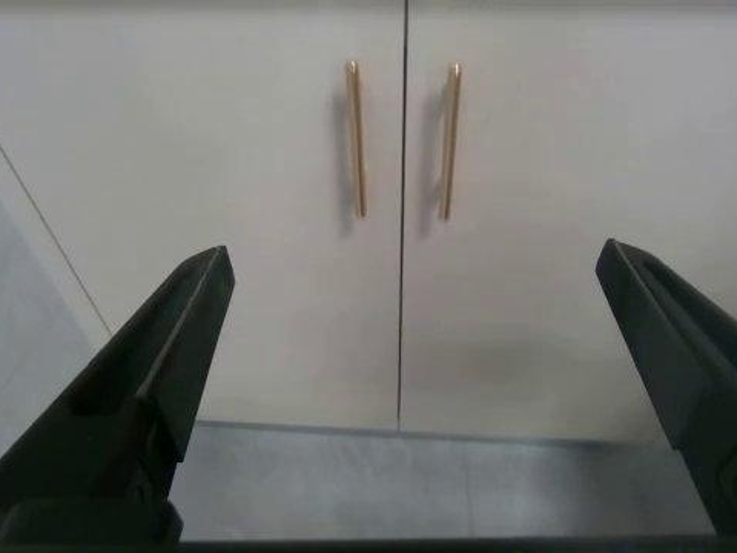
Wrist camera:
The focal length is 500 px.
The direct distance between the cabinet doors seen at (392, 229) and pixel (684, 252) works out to 30 cm.
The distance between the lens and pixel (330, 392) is 70 cm.
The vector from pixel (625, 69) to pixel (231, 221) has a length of 37 cm.
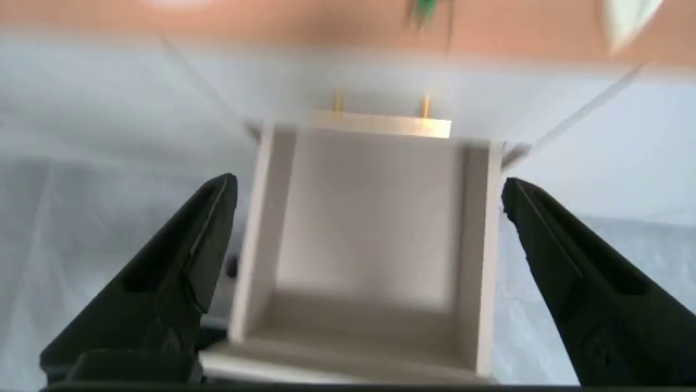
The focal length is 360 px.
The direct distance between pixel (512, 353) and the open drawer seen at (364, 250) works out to 55 cm.
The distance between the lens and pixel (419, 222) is 65 cm.
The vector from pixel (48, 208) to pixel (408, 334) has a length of 114 cm.
